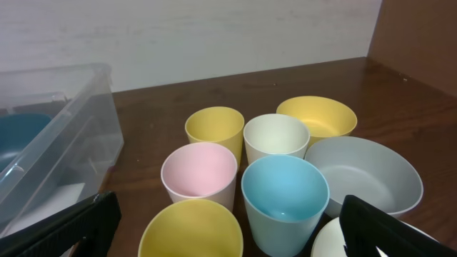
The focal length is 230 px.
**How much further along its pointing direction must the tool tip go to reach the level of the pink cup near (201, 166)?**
Ignoring sideways offset, the pink cup near (201, 166) is ahead of the fingertips along the approach axis by 15.9 centimetres.

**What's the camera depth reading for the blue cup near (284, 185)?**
From the look of it, the blue cup near (284, 185) is 25.1 centimetres from the camera.

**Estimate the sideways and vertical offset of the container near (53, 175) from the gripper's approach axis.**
Aligning the claw with the container near (53, 175) in the gripper's own frame takes 17.2 centimetres left and 6.6 centimetres down.

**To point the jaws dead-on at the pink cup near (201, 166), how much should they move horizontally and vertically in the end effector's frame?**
The sideways and vertical offset from the gripper's axis to the pink cup near (201, 166) is 3.1 centimetres left and 8.5 centimetres down.

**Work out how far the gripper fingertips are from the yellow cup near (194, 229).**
The yellow cup near (194, 229) is located 13.3 centimetres from the end effector's fingertips.

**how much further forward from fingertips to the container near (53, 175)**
The container near (53, 175) lies ahead of the gripper tips, along the gripper axis, by 11.4 centimetres.

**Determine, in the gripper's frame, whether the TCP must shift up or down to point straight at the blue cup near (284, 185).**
For pointing at the blue cup near (284, 185), the required vertical shift in gripper coordinates is down.

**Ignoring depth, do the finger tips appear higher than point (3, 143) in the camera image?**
No.

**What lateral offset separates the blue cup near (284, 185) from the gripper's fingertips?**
The sideways correction needed to align the end effector with the blue cup near (284, 185) is 6.2 centimetres right.

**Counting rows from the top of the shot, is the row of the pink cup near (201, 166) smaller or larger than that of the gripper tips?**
The row number is smaller for the pink cup near (201, 166).

